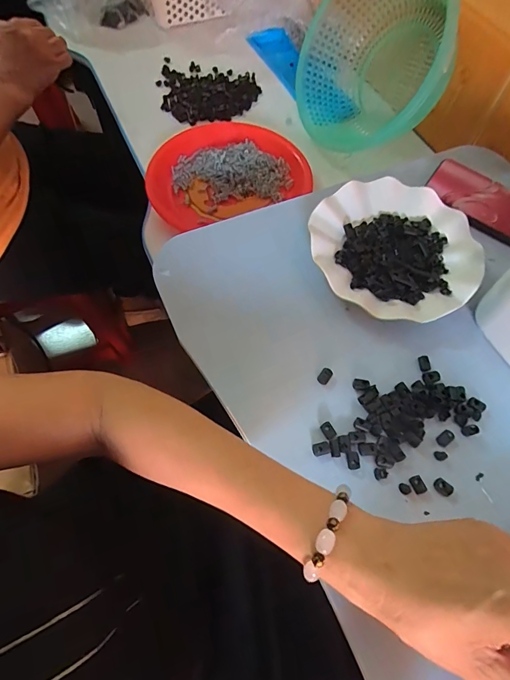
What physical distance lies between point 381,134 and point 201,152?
25.8 centimetres

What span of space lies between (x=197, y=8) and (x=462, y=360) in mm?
780

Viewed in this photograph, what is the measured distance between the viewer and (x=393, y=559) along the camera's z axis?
0.745ft

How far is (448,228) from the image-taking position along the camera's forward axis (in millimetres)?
441

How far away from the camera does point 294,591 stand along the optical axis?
423 mm

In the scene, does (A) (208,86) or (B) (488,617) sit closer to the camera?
(B) (488,617)

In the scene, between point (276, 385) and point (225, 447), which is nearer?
point (225, 447)

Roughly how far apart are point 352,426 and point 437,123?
0.48 meters

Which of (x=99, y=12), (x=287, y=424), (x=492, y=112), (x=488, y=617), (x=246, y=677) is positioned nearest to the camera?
(x=488, y=617)

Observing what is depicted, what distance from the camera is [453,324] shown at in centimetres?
40.9

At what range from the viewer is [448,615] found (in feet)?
0.67

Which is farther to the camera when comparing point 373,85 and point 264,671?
point 373,85

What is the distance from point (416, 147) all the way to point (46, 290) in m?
0.65

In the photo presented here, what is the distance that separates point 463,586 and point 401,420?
16.7 centimetres

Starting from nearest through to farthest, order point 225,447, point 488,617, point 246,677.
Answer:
point 488,617 < point 225,447 < point 246,677

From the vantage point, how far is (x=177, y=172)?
56.9 centimetres

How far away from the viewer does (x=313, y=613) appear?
427mm

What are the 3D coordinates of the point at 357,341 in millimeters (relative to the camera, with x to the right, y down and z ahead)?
(103, 2, 394)

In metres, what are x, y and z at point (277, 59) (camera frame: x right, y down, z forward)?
(0.045, -0.565, 0.785)

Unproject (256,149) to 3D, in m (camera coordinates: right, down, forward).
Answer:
(0.002, -0.284, 0.580)

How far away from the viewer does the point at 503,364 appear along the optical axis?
39.3 cm

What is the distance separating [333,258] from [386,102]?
361mm

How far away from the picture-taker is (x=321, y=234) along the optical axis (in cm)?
42.7
